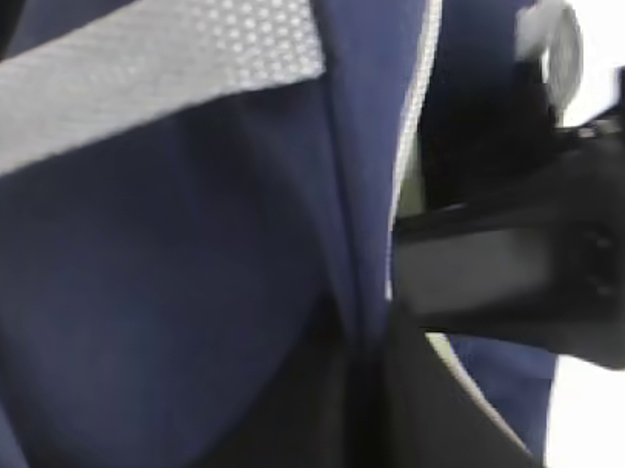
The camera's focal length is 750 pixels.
Operator: Give a pixel on any blue fabric, and its distance along the optical axis in cm. Don't guess: give None if it isn't shown.
Robot: x=354, y=245, 10.2 centimetres
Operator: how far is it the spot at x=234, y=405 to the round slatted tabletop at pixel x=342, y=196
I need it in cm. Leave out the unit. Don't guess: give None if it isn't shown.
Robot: None
Operator: How far does the spot at x=327, y=390 sit from the spot at x=405, y=331 in cm? Leave out the unit.
Robot: 2.0
Operator: distance camera the spot at x=296, y=464
I need it in cm. Leave out the unit.
Robot: 7.4
